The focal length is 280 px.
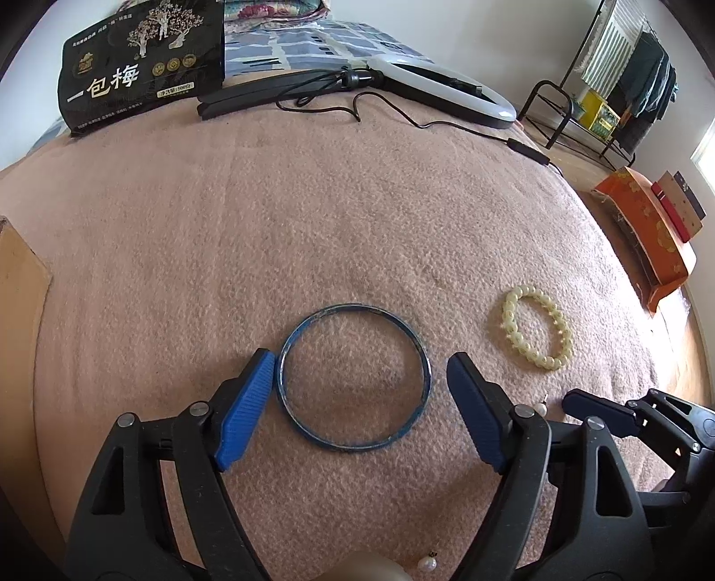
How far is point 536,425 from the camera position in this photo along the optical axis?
2.40 inches

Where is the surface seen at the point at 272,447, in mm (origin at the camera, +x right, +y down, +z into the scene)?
(-36, 69, 95)

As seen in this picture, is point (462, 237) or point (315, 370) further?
point (462, 237)

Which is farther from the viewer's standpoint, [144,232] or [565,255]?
[565,255]

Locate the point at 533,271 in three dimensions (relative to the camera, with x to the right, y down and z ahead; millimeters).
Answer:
(129, -7, 174)

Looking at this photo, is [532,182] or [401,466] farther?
[532,182]

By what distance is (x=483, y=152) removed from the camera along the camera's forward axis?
0.256 m

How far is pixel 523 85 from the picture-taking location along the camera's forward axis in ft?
4.283

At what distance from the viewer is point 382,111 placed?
25.7cm

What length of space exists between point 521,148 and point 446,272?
266 mm

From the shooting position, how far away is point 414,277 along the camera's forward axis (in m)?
0.151

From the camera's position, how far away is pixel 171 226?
13.9 cm

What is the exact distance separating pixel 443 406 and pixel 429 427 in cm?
1.3

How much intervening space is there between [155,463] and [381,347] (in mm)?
108

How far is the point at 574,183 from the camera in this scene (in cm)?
108.4

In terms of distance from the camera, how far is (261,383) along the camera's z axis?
97mm

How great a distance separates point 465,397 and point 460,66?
1840 millimetres

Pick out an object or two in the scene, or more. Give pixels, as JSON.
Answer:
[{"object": "cardboard box", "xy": [18, 286]}, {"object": "pale yellow bead bracelet", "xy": [543, 363]}, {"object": "orange box", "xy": [648, 242]}, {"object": "blue bangle", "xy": [353, 309]}, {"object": "black snack bag", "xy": [143, 81]}, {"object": "ring light", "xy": [447, 90]}]
